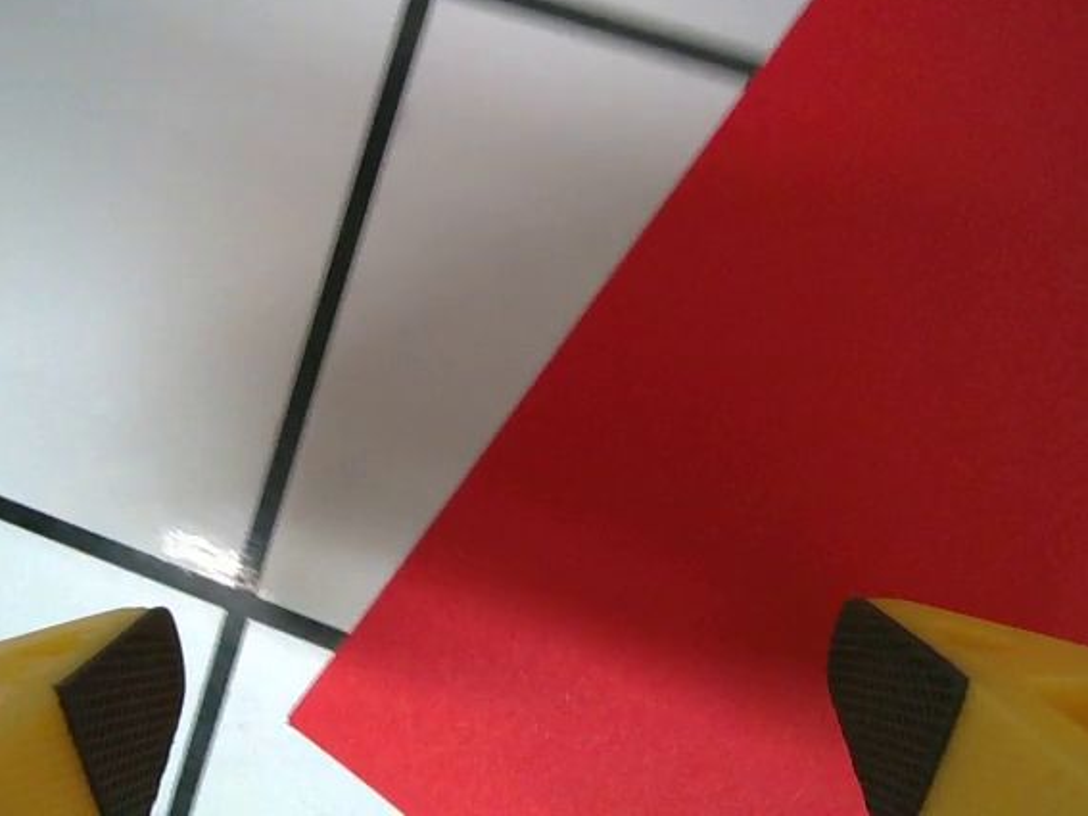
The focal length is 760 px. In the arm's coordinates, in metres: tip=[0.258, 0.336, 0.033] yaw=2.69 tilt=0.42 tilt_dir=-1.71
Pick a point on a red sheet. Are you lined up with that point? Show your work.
Red sheet: pixel (824, 394)
Spot straight below the gripper: (524, 581)
Error right in the image ≈ 0.043 m
Error up in the image ≈ 0.028 m
Image right, in the arm's axes = (cos(yaw), sin(yaw)) = (cos(2.69), sin(2.69)) = (-0.900, 0.436)
Image up, in the arm's axes = (-sin(yaw), cos(yaw)) = (-0.436, -0.900)
Move = error right × image right + error up × image up = 0.043 × (-0.900, 0.436) + 0.028 × (-0.436, -0.900) = (-0.051, -0.006) m
New position = tip + move = (0.258, 0.336) + (-0.051, -0.006) = (0.207, 0.330) m
Distance to move = √((-0.051)² + (-0.006)²) = 0.051 m
Lined up (within 0.02 m)? 0.051 ≥ 0.02, so no
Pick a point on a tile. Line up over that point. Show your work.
Tile: pixel (125, 91)
Spot straight below the gripper: (524, 581)
Error right in the image ≈ -0.060 m
Error up in the image ≈ 0.075 m
Image right, in the arm's axes = (cos(yaw), sin(yaw)) = (cos(2.69), sin(2.69)) = (-0.900, 0.436)
Image up, in the arm's axes = (-sin(yaw), cos(yaw)) = (-0.436, -0.900)
Move = error right × image right + error up × image up = -0.060 × (-0.900, 0.436) + 0.075 × (-0.436, -0.900) = (0.021, -0.094) m
New position = tip + move = (0.258, 0.336) + (0.021, -0.094) = (0.279, 0.242) m
Distance to move = √(0.021² + (-0.094)²) = 0.096 m
Already lined up (within 0.02 m)? 0.096 ≥ 0.02, so no
